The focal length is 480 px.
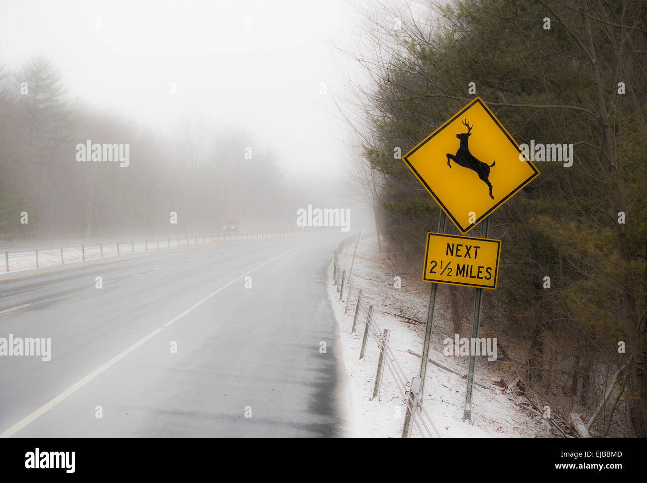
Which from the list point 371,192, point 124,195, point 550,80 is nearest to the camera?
point 550,80

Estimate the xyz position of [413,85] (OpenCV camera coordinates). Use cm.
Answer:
(215, -371, 1154)

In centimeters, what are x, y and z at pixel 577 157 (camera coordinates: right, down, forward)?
(445, -148, 848)

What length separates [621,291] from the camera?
6219 mm

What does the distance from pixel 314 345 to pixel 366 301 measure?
6867 millimetres

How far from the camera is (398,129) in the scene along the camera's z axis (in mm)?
11000

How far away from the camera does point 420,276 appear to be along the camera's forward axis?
74.0ft

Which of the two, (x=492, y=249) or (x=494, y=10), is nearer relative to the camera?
(x=492, y=249)

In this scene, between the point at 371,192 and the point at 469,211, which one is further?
the point at 371,192

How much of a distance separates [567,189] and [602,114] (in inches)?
108

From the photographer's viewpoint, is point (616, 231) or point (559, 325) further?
point (559, 325)

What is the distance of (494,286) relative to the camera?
18.5ft

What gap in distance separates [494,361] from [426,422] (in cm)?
610

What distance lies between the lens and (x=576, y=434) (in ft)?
24.1

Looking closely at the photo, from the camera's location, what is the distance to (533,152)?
29.7 ft

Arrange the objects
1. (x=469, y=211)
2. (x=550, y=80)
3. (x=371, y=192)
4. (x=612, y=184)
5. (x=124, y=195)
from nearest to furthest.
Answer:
(x=469, y=211)
(x=612, y=184)
(x=550, y=80)
(x=371, y=192)
(x=124, y=195)

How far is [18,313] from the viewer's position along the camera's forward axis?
36.4ft

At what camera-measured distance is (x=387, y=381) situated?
744 centimetres

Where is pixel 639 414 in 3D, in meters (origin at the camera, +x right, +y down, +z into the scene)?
(4.61, 2.51, 7.04)

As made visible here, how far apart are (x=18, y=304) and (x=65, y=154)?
48.6 m

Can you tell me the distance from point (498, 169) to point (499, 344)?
7.77 m

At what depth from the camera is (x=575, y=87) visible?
8.79 metres

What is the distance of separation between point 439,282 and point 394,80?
730 centimetres
